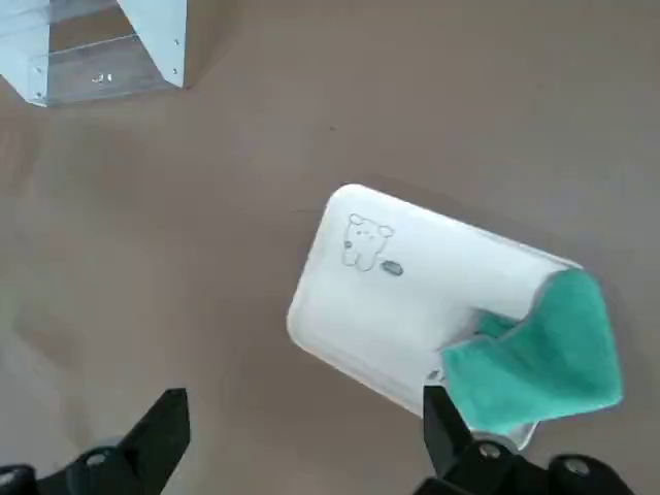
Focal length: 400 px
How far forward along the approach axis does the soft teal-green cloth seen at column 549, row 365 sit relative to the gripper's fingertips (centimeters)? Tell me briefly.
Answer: Around 22.0 cm to go.
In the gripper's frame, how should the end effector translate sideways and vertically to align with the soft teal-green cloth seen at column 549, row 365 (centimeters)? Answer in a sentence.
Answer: It's 21.8 cm right and 8.4 cm down.
